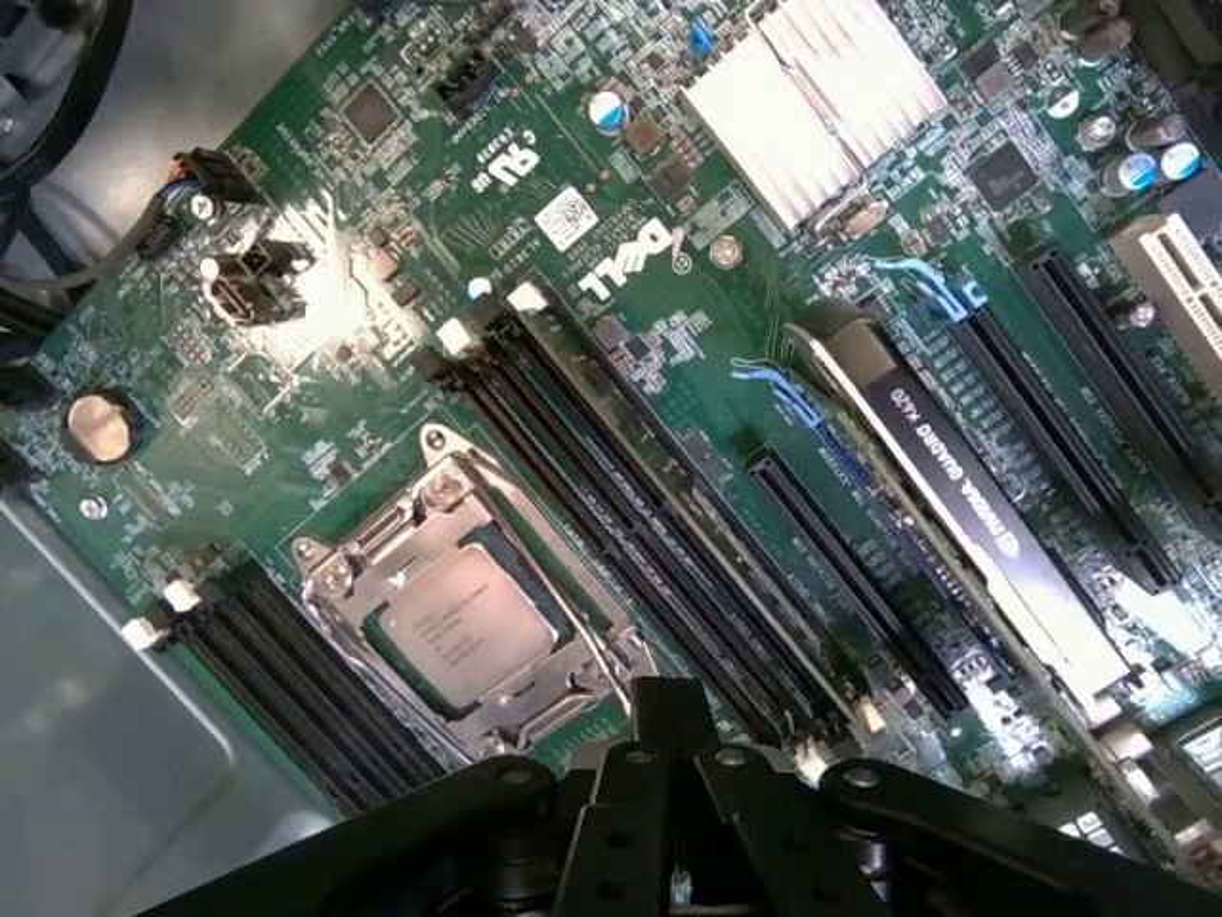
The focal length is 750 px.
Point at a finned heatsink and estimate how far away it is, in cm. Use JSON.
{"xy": [821, 90], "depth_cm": 17.1}
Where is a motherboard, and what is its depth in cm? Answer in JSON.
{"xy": [757, 348], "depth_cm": 19.7}
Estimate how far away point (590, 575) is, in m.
0.215
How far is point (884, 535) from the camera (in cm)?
20.6
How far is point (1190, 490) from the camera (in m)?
0.190
